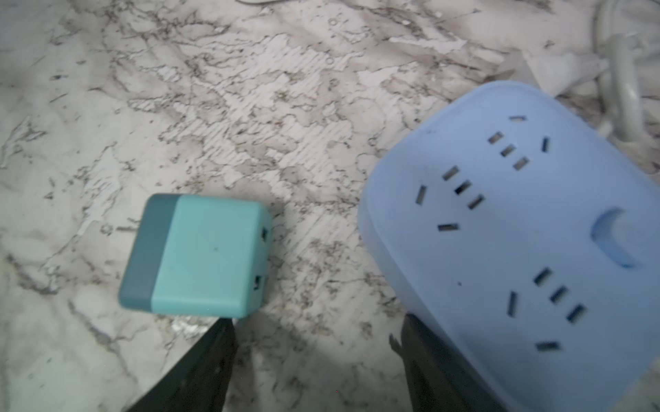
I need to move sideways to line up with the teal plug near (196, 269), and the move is 44 millimeters to the left.
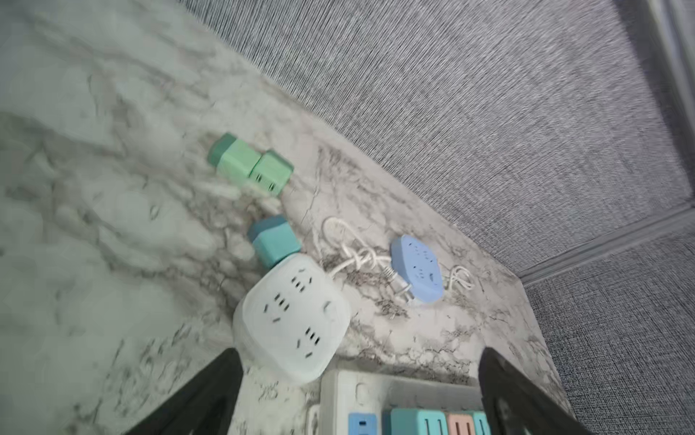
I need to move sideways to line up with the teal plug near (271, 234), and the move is 87 millimeters to the left.
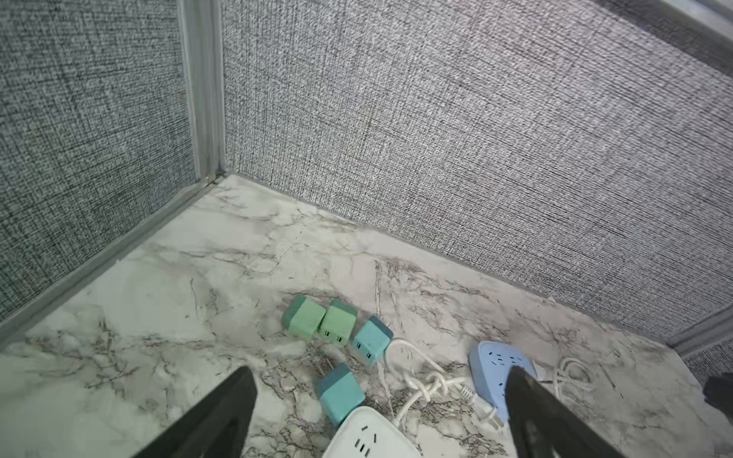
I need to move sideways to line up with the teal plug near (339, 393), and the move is 38 millimeters to the left.
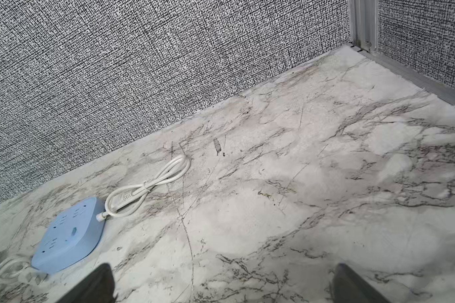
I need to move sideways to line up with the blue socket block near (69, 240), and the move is 232 millimeters to the left.
